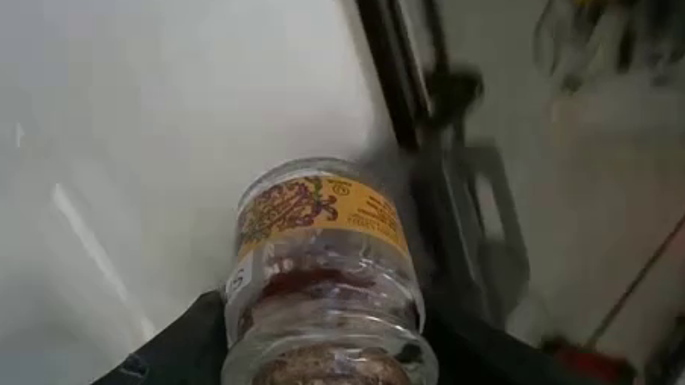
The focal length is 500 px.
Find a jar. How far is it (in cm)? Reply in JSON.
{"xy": [332, 364], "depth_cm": 7.4}
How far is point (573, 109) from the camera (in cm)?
226.9
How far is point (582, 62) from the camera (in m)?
2.234
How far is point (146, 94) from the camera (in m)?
0.252
